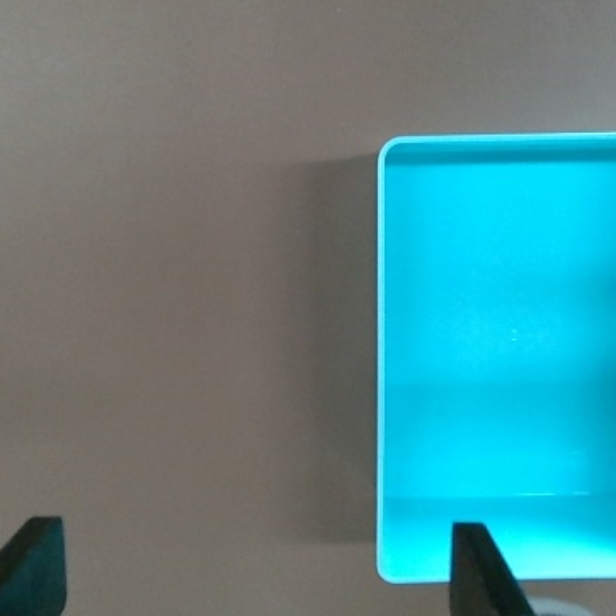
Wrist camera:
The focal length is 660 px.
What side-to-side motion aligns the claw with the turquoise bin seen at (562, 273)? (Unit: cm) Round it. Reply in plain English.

The arm's lateral step to align the jaws with the turquoise bin is 22 centimetres to the right.

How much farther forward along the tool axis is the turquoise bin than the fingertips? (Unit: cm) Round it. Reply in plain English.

Moving straight along its axis, the tool tip reaches the level of the turquoise bin after 37 centimetres.

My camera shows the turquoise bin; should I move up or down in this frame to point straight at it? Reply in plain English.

To face the turquoise bin head-on, the arm should shift in its camera frame up.

